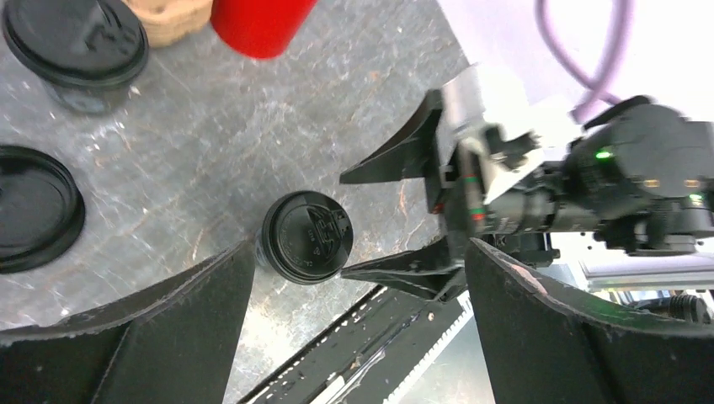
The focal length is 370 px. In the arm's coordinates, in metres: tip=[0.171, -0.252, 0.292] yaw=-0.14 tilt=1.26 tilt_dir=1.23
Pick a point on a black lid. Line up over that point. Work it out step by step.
Black lid: pixel (40, 198)
Going straight down, the gripper lands at: (214, 292)
Offset right in the picture ~ -0.147 m
Offset up in the picture ~ 0.064 m
Picture right, in the arm's axes = (cos(yaw), sin(yaw)) = (cos(-0.14), sin(-0.14)) = (0.990, -0.140)
Picture up, in the arm's axes = (-sin(yaw), cos(yaw)) = (0.140, 0.990)
Move = offset right * picture right + offset up * picture up = -0.147 * (0.990, -0.140) + 0.064 * (0.140, 0.990) = (-0.137, 0.084) m
Goal = tip + move = (0.171, -0.252) + (-0.137, 0.084) = (0.034, -0.168) m
Length of the move = sqrt((-0.137)**2 + 0.084**2) = 0.161 m
Lined up before the move (within 0.02 m)? 0.161 >= 0.02, so no
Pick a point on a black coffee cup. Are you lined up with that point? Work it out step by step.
Black coffee cup: pixel (77, 41)
Going straight down, the gripper lands at: (214, 292)
Offset right in the picture ~ -0.139 m
Offset up in the picture ~ 0.170 m
Picture right, in the arm's axes = (cos(yaw), sin(yaw)) = (cos(-0.14), sin(-0.14)) = (0.990, -0.140)
Picture up, in the arm's axes = (-sin(yaw), cos(yaw)) = (0.140, 0.990)
Move = offset right * picture right + offset up * picture up = -0.139 * (0.990, -0.140) + 0.170 * (0.140, 0.990) = (-0.114, 0.188) m
Goal = tip + move = (0.171, -0.252) + (-0.114, 0.188) = (0.057, -0.064) m
Length of the move = sqrt((-0.114)**2 + 0.188**2) = 0.220 m
Lined up (within 0.02 m)? 0.220 >= 0.02, so no
